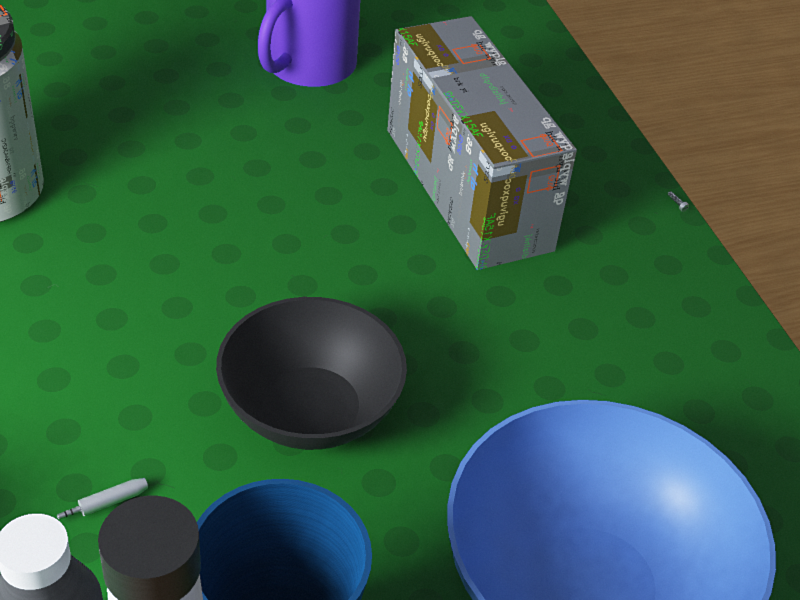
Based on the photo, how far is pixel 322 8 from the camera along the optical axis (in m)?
1.01

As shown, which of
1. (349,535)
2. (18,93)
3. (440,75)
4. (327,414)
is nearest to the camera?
(349,535)

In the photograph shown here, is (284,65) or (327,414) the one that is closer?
(327,414)

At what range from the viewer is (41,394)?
81.4 cm

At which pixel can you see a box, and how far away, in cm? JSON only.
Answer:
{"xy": [479, 141], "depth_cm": 87.3}

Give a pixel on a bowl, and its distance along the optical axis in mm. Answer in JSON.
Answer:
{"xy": [311, 371], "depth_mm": 838}

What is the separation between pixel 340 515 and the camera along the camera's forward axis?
0.64 m

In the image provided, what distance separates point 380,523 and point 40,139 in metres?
0.43

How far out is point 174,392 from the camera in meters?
0.82

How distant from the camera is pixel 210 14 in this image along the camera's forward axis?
1.13 metres

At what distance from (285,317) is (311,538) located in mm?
203

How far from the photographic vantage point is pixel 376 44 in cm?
111.4

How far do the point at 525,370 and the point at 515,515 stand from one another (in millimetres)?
128

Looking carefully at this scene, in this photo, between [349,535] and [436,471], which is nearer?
[349,535]

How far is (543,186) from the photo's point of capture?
0.89 m

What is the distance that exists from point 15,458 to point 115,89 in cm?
37.5

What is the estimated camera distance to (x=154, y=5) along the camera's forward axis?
3.714 feet

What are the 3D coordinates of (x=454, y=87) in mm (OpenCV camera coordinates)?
(39, -151, 914)

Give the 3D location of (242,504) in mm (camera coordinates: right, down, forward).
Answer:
(-79, 102, 646)
